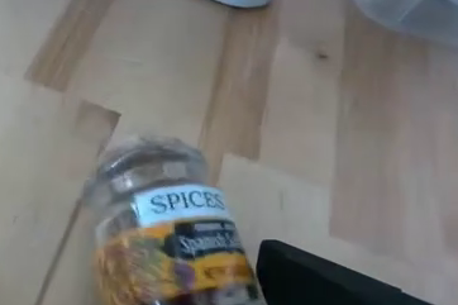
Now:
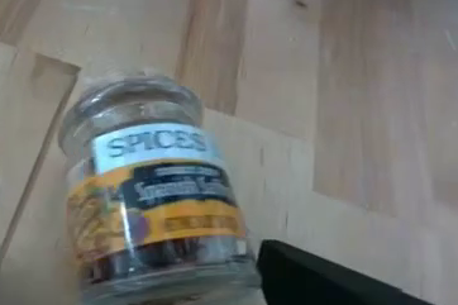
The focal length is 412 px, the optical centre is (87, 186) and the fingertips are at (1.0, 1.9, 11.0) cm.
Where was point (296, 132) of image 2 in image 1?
[314, 179]
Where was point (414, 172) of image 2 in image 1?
[423, 219]
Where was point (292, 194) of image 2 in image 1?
[311, 238]
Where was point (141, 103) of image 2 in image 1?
[158, 164]
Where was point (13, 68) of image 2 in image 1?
[61, 113]
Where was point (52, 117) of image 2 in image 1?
[93, 160]
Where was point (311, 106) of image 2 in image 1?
[329, 155]
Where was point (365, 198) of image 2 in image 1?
[377, 242]
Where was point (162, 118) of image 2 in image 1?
[178, 178]
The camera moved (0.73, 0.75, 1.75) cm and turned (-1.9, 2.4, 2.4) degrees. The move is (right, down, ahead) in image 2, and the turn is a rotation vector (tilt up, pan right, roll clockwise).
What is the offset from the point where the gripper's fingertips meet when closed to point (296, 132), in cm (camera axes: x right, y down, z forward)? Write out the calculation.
Same point in image 1: (314, 179)
Lens distortion: small
With the camera's turn undone = (314, 179) rotated by (1.9, -2.4, -2.4) degrees = (292, 157)
Parallax in y = 157 − 132 = 25 px
Pixels from centre = 157 − 186 = -29 px
Depth = (focal length × move down − pixels from centre × move ahead) ÷ parallax = (412 × 0.75 − (-29) × 1.75) ÷ 25 = (309 − (-50.75)) ÷ 25 = 359.75 ÷ 25 = 14.4 cm
Right of the camera = (x − centre x) × depth ÷ focal length = (296 − 87) × 14.4 ÷ 412 = 7.3 cm
Down from the camera = (y − centre y) × depth ÷ focal length = (132 − 186) × 14.4 ÷ 412 = -1.9 cm
Offset = (right, down, depth) − fingertips = (7.3, -1.9, 14.4) − (1.0, 1.9, 11.0) = (6.3, -3.8, 3.4) cm
Would closing now pinch that exact spot? no
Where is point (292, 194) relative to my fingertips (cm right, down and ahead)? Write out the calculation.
Same point in image 1: (311, 238)
Lens distortion: small
With the camera's turn undone = (311, 238) rotated by (1.9, -2.4, -2.4) degrees = (290, 214)
Parallax in y = 214 − 194 = 20 px
Pixels from centre = 214 − 186 = 28 px
Depth = (focal length × move down − pixels from centre × move ahead) ÷ parallax = (412 × 0.75 − 28 × 1.75) ÷ 20 = (309 − 49) ÷ 20 = 260 ÷ 20 = 13.0 cm
Right of the camera = (x − centre x) × depth ÷ focal length = (292 − 87) × 13.0 ÷ 412 = 6.5 cm
Down from the camera = (y − centre y) × depth ÷ focal length = (194 − 186) × 13.0 ÷ 412 = 0.3 cm
Offset = (right, down, depth) − fingertips = (6.5, 0.3, 13.0) − (1.0, 1.9, 11.0) = (5.5, -1.6, 2.0) cm
Would closing now pinch that exact spot? no
